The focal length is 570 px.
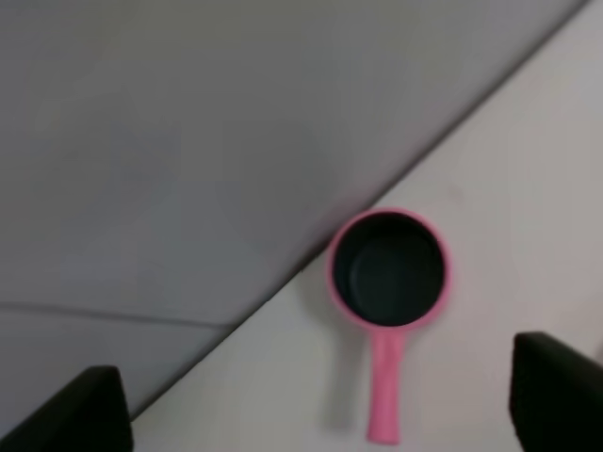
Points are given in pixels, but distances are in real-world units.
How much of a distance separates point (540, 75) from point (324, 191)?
211 millimetres

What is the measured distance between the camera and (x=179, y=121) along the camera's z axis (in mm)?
242

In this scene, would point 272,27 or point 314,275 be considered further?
point 314,275

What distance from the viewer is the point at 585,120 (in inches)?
17.58

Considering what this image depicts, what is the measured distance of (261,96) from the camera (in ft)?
0.88

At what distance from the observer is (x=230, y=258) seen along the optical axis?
376 millimetres

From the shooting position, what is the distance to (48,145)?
0.672ft

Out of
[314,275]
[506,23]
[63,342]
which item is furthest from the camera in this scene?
[314,275]

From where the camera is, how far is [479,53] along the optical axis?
1.315 feet

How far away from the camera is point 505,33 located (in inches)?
16.07

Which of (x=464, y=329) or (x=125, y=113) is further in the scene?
(x=464, y=329)

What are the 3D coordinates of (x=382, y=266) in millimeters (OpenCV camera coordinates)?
(61, 30, 455)

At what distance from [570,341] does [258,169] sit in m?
0.26

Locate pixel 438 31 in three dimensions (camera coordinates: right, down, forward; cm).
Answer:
(7.7, -11.6, 33.7)

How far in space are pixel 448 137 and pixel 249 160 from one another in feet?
0.76

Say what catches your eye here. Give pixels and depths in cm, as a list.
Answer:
- pink saucepan [388,268]: 45.4 cm

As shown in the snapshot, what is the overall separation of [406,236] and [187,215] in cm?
20.2

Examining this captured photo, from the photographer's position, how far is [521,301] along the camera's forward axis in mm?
426
